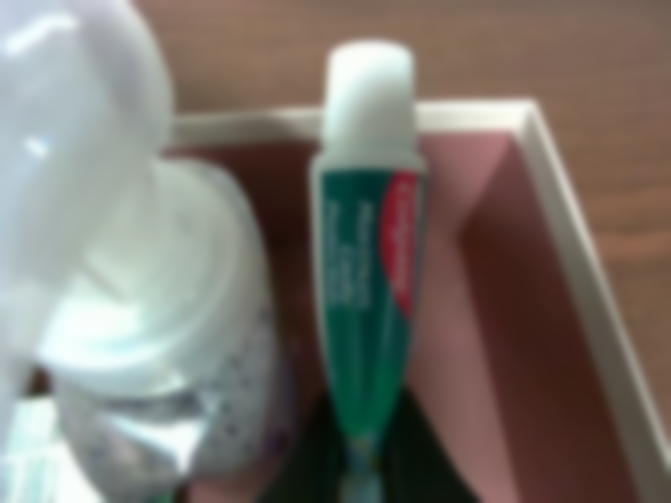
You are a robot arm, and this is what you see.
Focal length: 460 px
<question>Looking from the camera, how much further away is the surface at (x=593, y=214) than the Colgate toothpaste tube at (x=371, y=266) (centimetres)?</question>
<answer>about 15.3 cm</answer>
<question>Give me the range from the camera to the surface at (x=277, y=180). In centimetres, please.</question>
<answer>about 16.0 cm</answer>
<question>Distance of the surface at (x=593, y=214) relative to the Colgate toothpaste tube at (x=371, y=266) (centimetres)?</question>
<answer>about 20.0 cm</answer>
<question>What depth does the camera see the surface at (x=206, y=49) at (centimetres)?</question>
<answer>about 27.4 cm</answer>
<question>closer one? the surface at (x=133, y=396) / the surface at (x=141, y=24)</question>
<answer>the surface at (x=133, y=396)</answer>
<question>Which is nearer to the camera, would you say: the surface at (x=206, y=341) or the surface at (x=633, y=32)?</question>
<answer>the surface at (x=206, y=341)</answer>
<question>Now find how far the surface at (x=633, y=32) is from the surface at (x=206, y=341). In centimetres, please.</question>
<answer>about 34.3 cm</answer>
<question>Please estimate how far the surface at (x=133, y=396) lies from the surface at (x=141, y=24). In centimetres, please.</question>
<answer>about 25.9 cm</answer>
